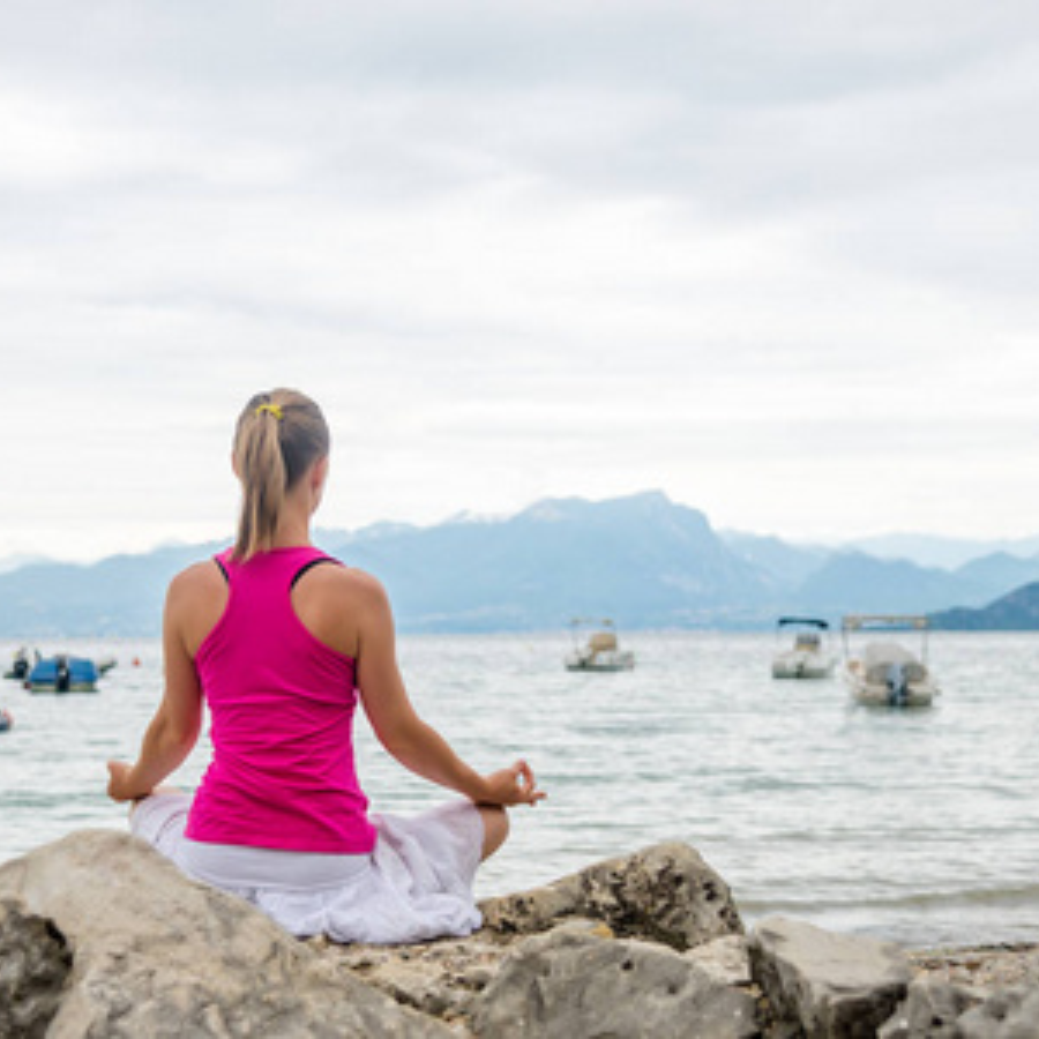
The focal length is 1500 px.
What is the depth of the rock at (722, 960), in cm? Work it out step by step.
Endpoints: (684, 955), (749, 955)
True size ≈ 17.7 cm
Size in pixels = 749 − 684 = 65 px
Depth = focal length × true size ÷ size in pixels = 1500 × 17.7 ÷ 65 = 408.5 cm
